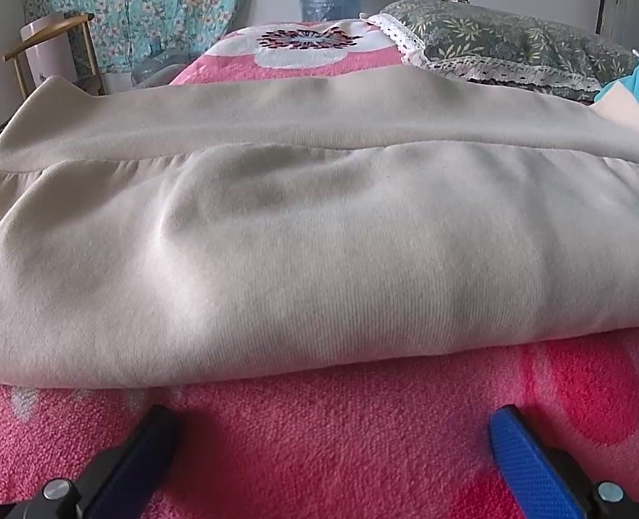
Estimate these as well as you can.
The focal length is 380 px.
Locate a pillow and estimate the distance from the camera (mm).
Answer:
x=513, y=41, 337 millimeters
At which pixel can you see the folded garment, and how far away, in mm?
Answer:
x=328, y=238, 95 millimeters
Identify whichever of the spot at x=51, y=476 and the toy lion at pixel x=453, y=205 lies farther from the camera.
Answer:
I don't see any toy lion in this image.
